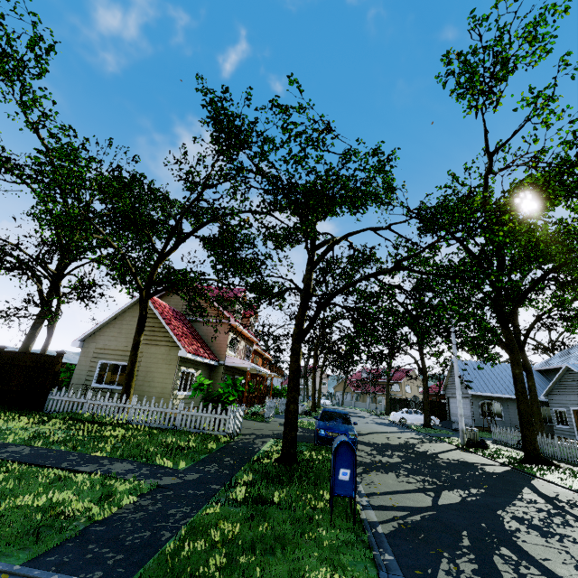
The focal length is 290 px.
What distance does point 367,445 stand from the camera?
45.0 feet

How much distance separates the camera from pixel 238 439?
445 inches

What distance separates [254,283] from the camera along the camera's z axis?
52.5ft

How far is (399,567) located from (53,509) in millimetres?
5138

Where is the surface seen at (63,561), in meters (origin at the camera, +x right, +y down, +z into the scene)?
(-2.57, 3.11, 3.30)

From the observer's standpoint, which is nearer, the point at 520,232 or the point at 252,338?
the point at 520,232

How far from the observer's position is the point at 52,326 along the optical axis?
23641 millimetres

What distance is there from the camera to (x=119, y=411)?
1150 centimetres

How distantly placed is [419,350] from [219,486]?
1023 inches

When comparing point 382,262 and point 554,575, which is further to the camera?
point 382,262

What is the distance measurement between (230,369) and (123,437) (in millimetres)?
13132

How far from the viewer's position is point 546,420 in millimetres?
25641

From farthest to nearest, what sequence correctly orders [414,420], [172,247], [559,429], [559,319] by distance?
[414,420]
[559,429]
[559,319]
[172,247]

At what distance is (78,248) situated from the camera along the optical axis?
1284 inches

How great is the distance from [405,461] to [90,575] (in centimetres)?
1083

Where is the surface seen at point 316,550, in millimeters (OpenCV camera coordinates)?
(371, 3525, 3896)

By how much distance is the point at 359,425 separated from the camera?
75.9 ft

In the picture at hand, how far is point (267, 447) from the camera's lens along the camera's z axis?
10414 millimetres

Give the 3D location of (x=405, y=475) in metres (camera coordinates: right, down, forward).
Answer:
(3.57, 5.69, 8.81)

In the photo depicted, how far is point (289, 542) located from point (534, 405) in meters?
22.6

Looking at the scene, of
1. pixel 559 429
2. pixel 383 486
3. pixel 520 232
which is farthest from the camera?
pixel 559 429

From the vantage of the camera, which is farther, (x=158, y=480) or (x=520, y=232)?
(x=520, y=232)

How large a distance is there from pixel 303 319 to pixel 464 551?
613cm
